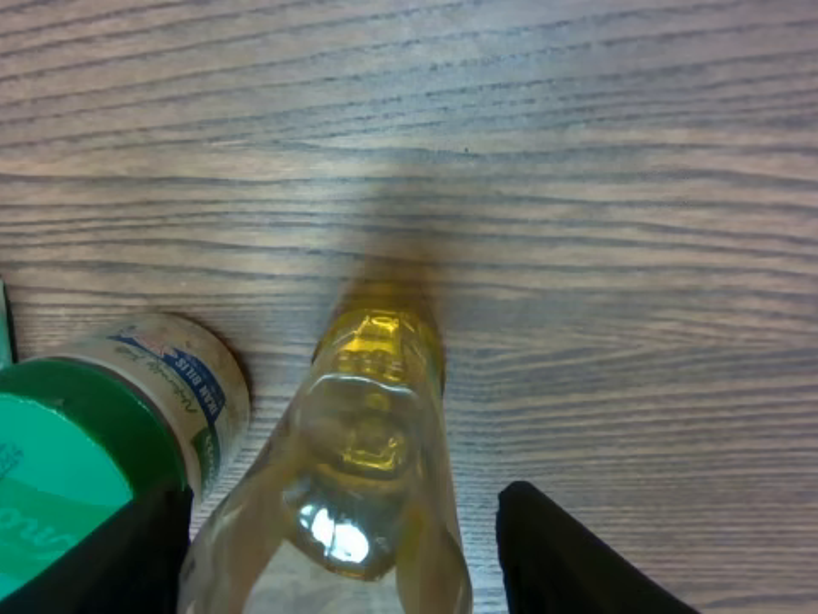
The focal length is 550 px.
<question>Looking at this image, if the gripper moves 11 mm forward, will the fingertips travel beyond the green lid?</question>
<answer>No.</answer>
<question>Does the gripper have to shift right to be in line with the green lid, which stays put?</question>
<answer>No.</answer>
